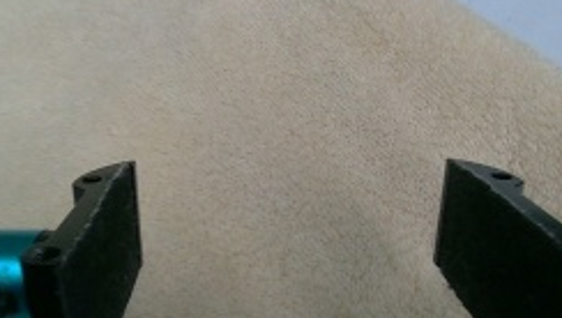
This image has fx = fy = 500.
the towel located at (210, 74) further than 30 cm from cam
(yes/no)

no

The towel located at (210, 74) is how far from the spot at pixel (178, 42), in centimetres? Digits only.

1.9

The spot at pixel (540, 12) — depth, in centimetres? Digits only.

19.8

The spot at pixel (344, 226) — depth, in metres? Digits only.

0.146

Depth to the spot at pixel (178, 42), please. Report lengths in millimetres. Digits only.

179

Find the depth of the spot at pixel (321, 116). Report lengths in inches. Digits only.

6.5

